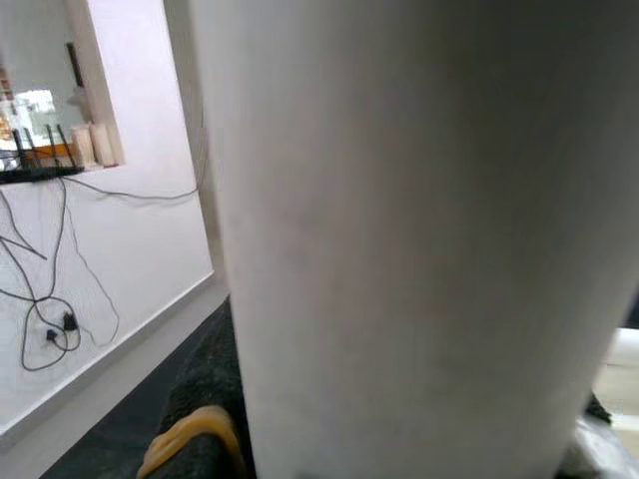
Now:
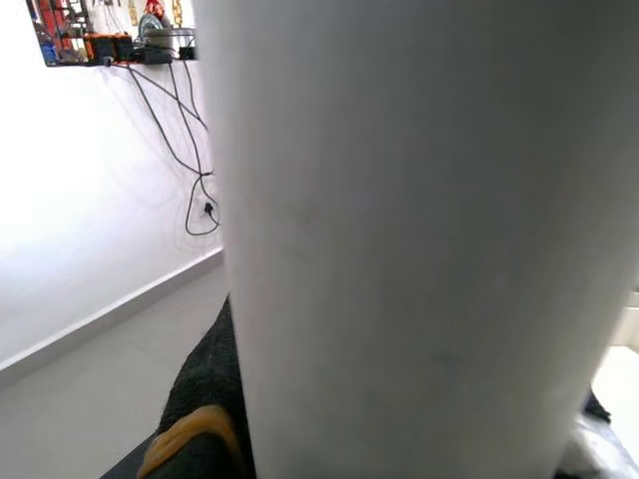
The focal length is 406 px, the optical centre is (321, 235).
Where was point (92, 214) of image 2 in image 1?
out of view
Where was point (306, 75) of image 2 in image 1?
out of view
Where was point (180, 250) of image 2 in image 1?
[18, 393]
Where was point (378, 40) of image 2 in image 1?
out of view
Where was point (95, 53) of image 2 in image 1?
out of view
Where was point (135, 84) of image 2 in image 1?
out of view
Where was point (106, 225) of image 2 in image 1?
out of view
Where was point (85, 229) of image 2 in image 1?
out of view
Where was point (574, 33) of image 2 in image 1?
out of view
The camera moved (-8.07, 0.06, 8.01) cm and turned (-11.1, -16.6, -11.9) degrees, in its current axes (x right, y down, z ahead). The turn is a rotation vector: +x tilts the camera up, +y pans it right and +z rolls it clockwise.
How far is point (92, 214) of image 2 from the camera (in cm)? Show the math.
In image 1: out of view, so can't triangulate
Depth by eye ~ 113.7 cm
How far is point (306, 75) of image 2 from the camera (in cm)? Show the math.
In image 1: out of view, so can't triangulate
Depth by eye ~ 4.4 cm
